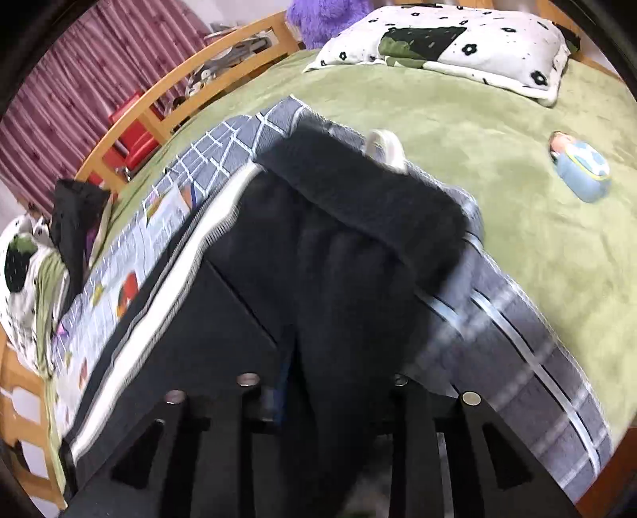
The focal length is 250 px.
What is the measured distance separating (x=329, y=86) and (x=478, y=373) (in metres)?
0.513

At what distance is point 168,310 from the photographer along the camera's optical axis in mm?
176

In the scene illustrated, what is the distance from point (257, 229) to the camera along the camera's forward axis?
0.519ft

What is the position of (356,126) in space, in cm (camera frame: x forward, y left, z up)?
(25.3, -4.0, 17.2)

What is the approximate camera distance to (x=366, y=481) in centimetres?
8.5

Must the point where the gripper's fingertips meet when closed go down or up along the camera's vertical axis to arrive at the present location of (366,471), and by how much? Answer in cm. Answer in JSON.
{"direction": "down", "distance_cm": 6.0}

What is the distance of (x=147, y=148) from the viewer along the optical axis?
1188 millimetres

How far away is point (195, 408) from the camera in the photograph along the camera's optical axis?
0.062m

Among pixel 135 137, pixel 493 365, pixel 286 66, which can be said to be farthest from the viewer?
pixel 135 137

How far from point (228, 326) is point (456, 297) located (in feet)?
0.446

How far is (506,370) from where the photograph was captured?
3.38 inches

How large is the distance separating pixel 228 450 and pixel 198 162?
1.577 ft

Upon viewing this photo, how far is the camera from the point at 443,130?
0.633ft

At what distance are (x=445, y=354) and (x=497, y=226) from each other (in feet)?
0.292

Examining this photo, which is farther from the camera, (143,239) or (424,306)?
(143,239)

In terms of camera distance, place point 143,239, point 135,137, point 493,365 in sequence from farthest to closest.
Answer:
point 135,137 > point 143,239 > point 493,365

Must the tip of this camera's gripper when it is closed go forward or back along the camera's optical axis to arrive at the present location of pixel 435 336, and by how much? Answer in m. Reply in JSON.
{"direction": "back", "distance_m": 0.024}

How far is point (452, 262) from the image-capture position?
11.6 cm

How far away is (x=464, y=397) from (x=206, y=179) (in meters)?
0.351

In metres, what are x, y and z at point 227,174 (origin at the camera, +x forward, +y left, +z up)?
(0.272, 0.119, 0.120)

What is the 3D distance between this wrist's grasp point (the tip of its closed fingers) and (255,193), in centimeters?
11.2

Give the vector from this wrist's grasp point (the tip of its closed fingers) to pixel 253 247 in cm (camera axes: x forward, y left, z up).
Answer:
(2.7, 4.7, 5.2)

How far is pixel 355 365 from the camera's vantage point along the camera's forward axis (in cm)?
9.4

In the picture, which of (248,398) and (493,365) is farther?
(493,365)

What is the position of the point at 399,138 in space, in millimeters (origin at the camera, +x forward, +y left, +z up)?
(207, -74, 130)

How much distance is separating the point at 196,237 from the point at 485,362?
214 mm
